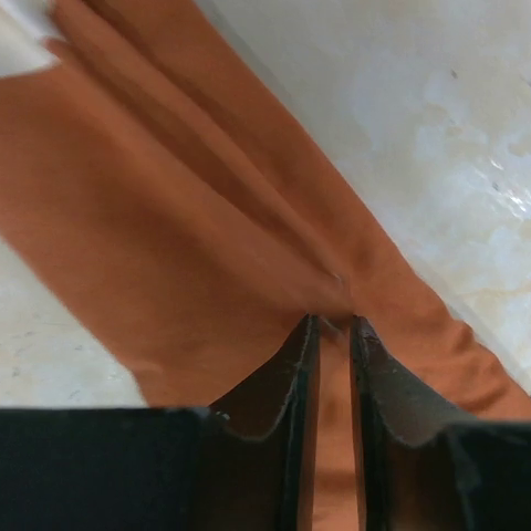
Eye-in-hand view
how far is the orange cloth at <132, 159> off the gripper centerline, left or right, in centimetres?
Something like 6.2 centimetres to the left.
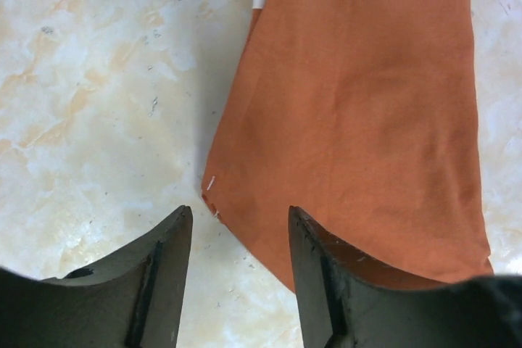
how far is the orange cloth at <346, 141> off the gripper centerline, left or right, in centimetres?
Something like 6.4 centimetres to the right.
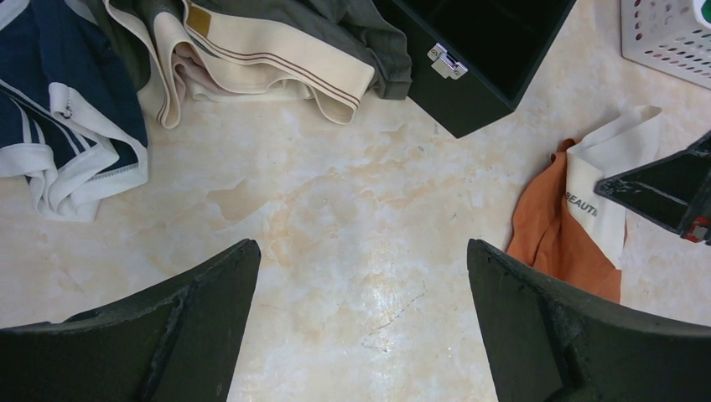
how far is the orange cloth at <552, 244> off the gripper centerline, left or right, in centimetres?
Something like 19.3 centimetres to the right.
